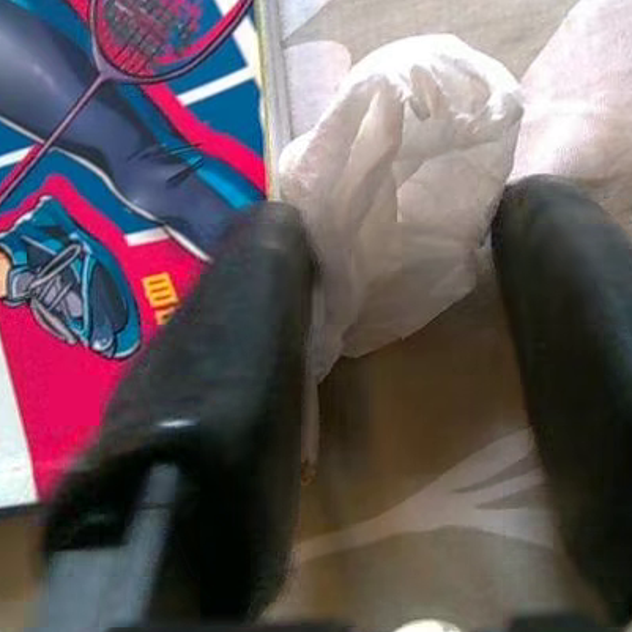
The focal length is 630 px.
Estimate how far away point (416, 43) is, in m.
0.09
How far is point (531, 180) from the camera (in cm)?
9.6
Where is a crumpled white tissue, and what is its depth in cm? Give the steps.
Pixel: (402, 142)
Endpoints: (381, 47), (432, 317)
Span in pixels = √((432 − 381)² + (317 − 47)²) = 275 px
Physical span ≈ 4.1 cm
Depth = focal length × physical span / span in pixels = 630 × 4.1 / 275 = 9.4 cm
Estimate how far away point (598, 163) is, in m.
0.10
